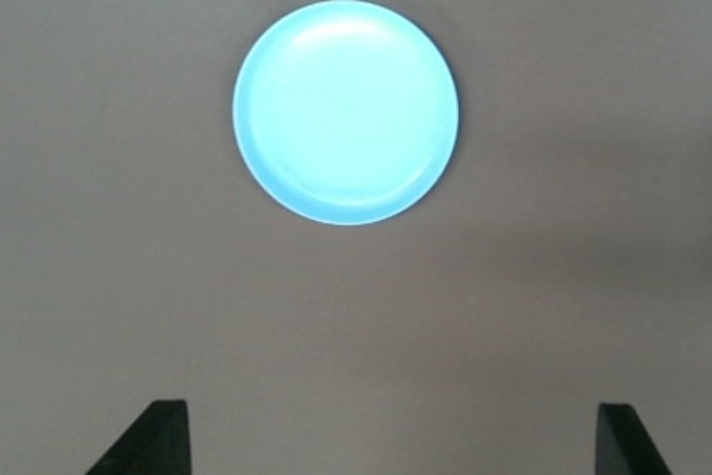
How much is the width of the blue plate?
18.9 centimeters.

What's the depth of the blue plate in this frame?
58.6 centimeters.

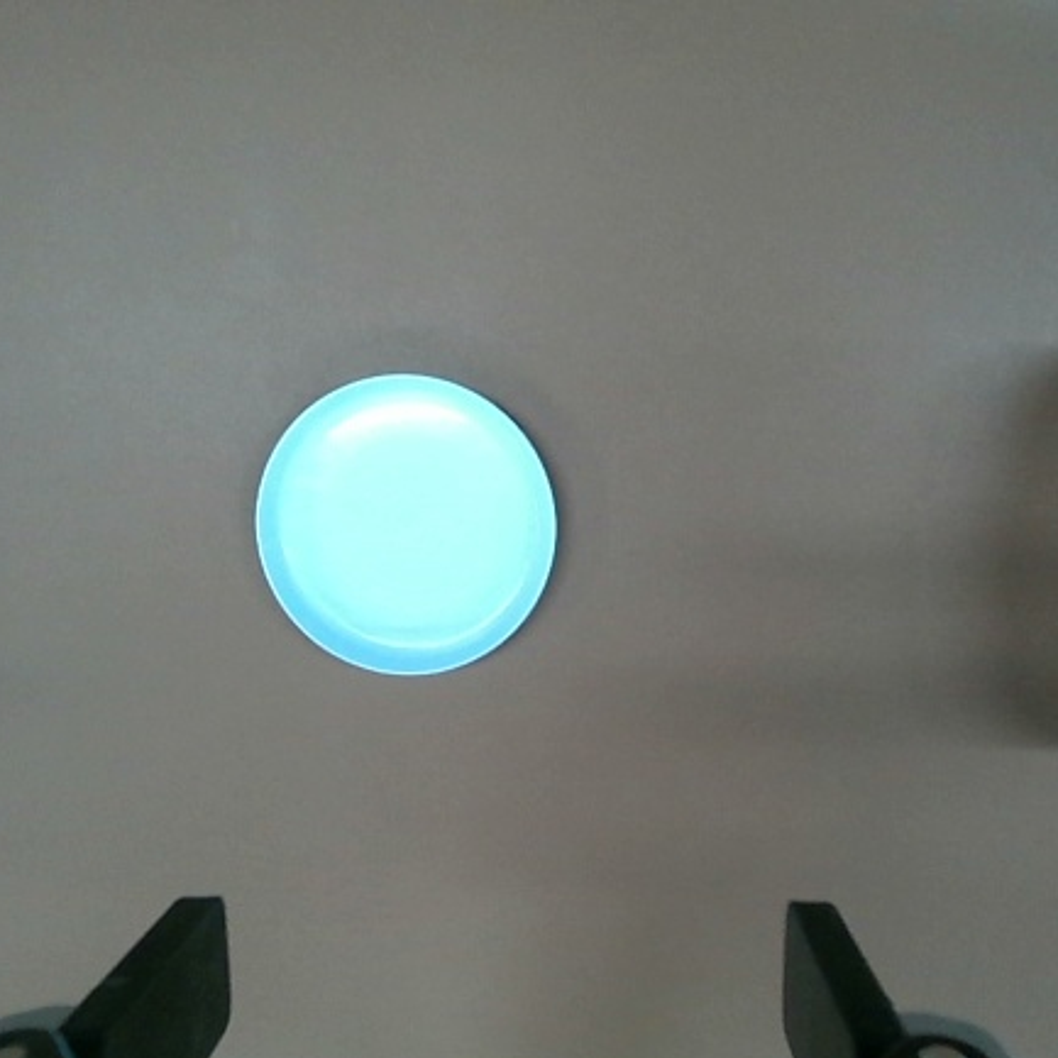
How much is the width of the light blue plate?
18.7 centimeters.

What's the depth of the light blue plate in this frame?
59.8 centimeters.

